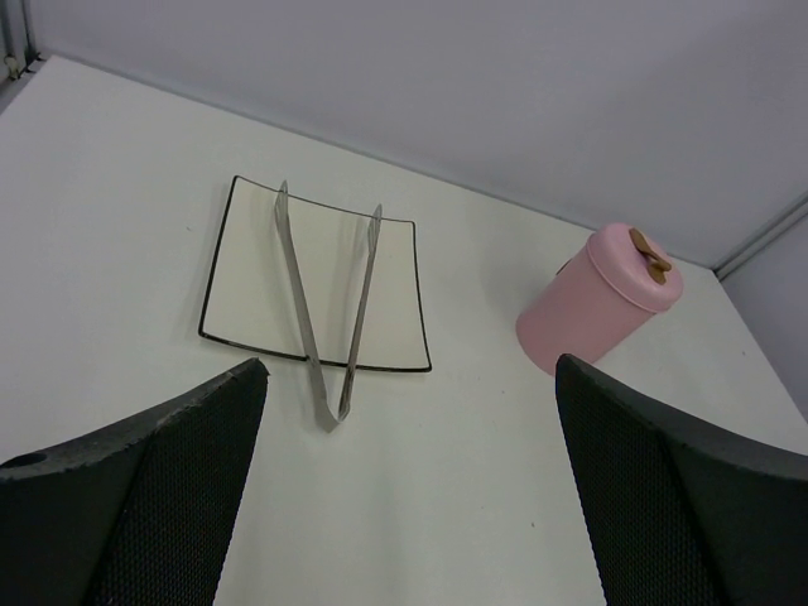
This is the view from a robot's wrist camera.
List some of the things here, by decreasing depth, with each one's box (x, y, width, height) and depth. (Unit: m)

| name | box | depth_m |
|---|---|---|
| pink canister | [516, 223, 167, 152] | 0.474 |
| white square plate | [199, 177, 233, 195] | 0.460 |

